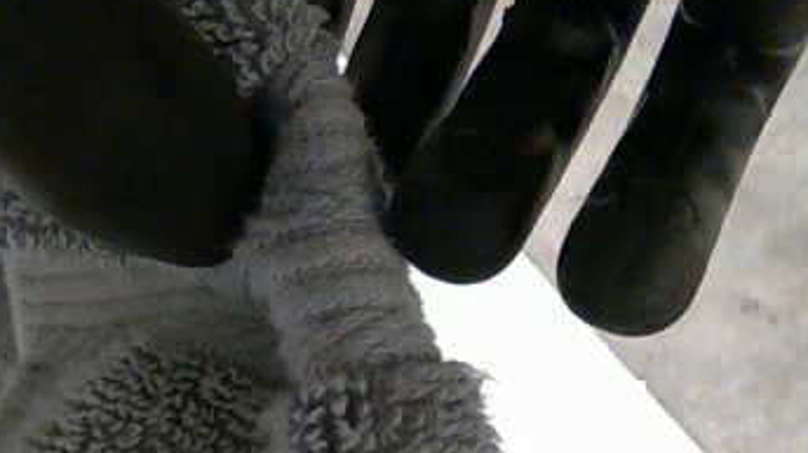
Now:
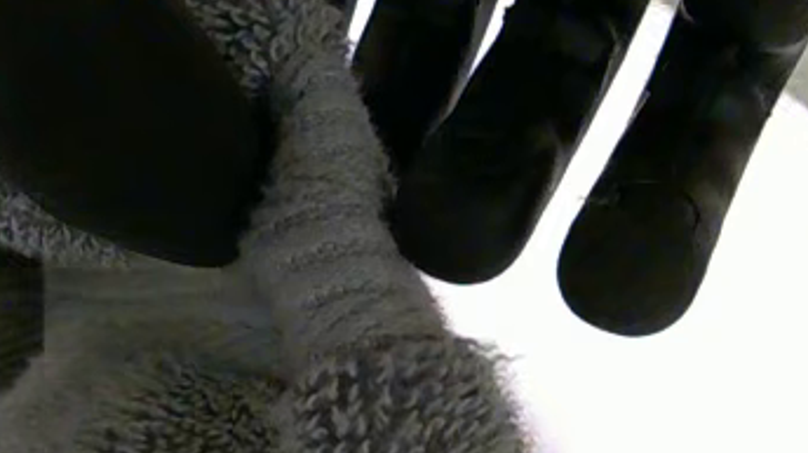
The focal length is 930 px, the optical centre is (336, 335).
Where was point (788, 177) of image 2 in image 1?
[509, 339]
